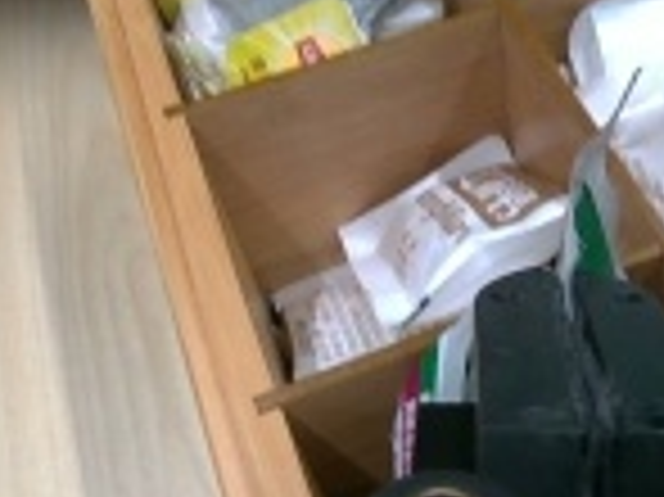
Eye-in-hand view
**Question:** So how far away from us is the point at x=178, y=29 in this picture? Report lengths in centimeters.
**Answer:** 25.3 centimeters

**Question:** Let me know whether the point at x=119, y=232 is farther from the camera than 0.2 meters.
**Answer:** yes

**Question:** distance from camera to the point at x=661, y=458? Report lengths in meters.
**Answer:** 0.074 meters

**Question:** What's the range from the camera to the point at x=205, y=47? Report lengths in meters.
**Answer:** 0.235 meters

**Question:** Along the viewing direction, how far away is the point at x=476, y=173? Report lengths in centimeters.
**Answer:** 21.5 centimeters

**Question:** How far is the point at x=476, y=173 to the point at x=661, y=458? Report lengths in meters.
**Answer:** 0.145 meters

